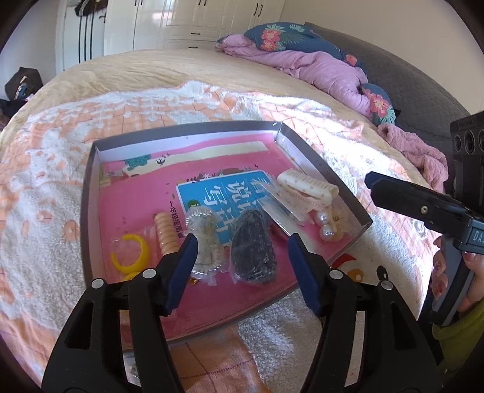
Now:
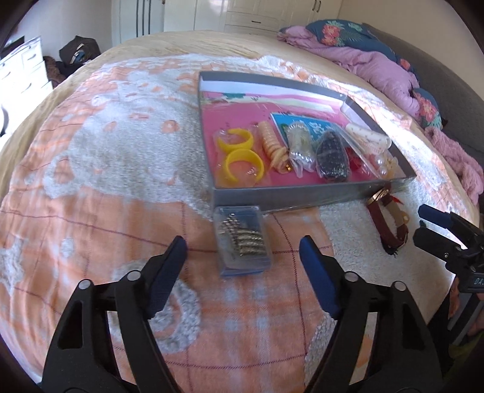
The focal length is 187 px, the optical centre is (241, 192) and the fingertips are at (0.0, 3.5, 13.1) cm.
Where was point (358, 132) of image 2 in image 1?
[294, 185]
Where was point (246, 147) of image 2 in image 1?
[138, 270]
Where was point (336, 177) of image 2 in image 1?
[256, 278]
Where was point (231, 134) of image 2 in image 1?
[124, 244]
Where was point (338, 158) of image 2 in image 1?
[259, 251]
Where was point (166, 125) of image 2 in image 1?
[67, 229]
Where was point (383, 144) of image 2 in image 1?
[327, 200]
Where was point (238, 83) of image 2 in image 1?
[141, 144]
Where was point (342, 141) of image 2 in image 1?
[266, 220]
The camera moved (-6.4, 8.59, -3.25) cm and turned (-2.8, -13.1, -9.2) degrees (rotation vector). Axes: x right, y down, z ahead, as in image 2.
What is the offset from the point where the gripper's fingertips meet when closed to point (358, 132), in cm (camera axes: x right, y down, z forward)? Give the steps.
In image 1: (294, 185)
Lens distortion: too large to triangulate
Depth by eye ≈ 23.1 cm
Right of the camera ≈ 17.6 cm
Down from the camera ≈ -9.1 cm
From the fingertips = (right, down, depth) − fingertips = (17.6, -9.1, 23.1) − (0.0, 3.5, 13.1) = (17.6, -12.6, 10.0) cm
Is that point where the fingertips would close? no
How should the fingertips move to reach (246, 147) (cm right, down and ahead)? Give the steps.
In image 1: (138, 270)
Lens distortion: too large to triangulate
Depth by eye ≈ 17.6 cm
Right of the camera = (x − centre x) × depth ÷ focal length = (246 − 241) × 17.6 ÷ 187 = 0.5 cm
Down from the camera = (y − centre y) × depth ÷ focal length = (147 − 192) × 17.6 ÷ 187 = -4.2 cm
From the fingertips = (right, down, depth) − fingertips = (0.5, -4.2, 17.6) − (0.0, 3.5, 13.1) = (0.5, -7.7, 4.5) cm
Is that point where the fingertips would close? no
